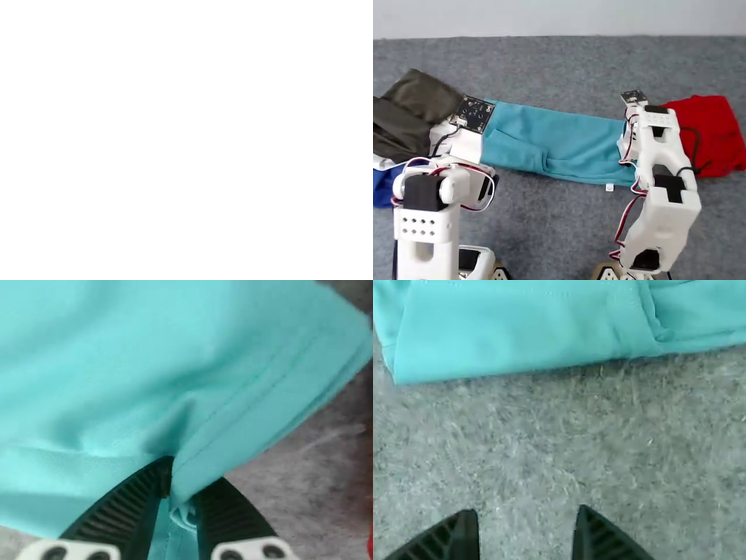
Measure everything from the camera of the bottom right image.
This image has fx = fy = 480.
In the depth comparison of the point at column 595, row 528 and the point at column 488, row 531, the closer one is the point at column 595, row 528.
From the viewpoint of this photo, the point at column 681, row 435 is 0.258 metres away.
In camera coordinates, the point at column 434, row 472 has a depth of 0.253 metres.
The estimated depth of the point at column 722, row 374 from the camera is 0.261 metres.
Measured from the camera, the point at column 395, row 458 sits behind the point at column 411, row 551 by 0.145 metres.
